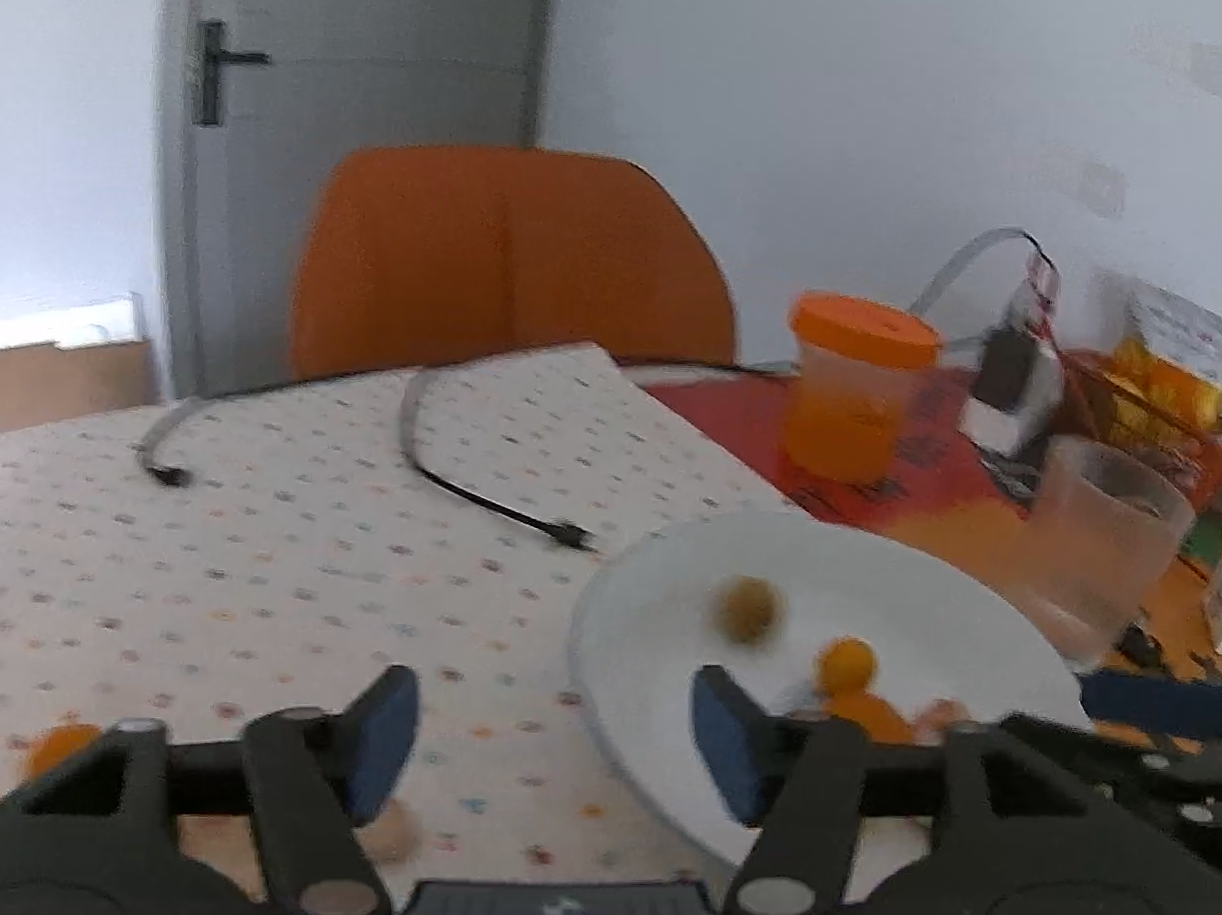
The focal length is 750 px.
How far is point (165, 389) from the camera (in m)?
1.483
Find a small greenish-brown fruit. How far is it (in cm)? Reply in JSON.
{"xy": [747, 606], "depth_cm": 28.6}
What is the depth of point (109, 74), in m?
1.111
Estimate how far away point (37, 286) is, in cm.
124.2
